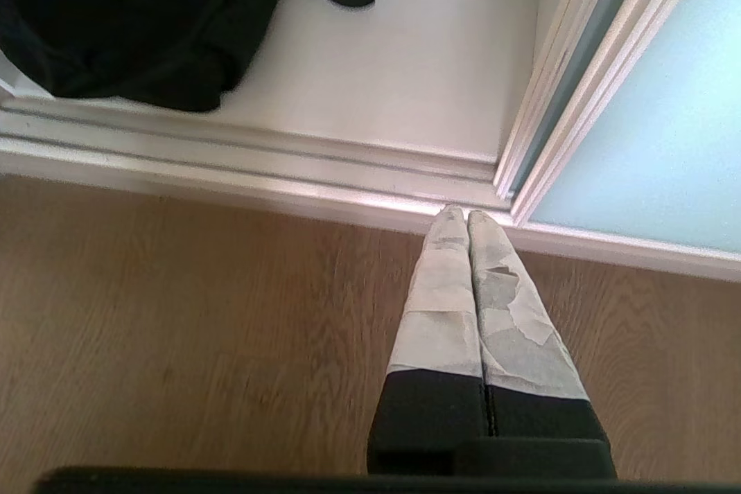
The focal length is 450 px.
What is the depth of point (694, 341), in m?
0.694
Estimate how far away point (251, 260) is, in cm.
69.3
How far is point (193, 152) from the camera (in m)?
0.660
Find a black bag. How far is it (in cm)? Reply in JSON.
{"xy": [157, 49], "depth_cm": 59.2}
